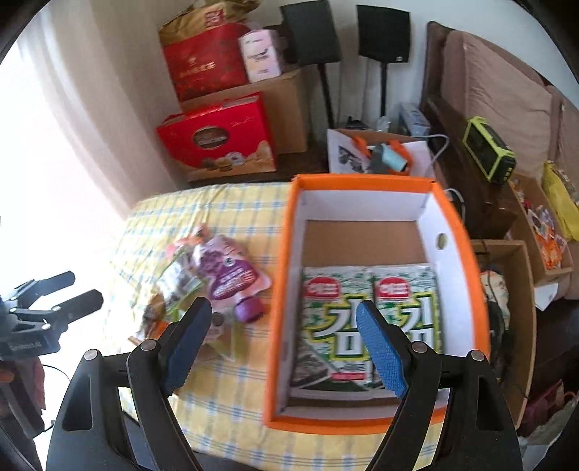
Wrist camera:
Point to an orange box, then give the depth in centimeters.
(282, 290), 17.5 cm

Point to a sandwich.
not found

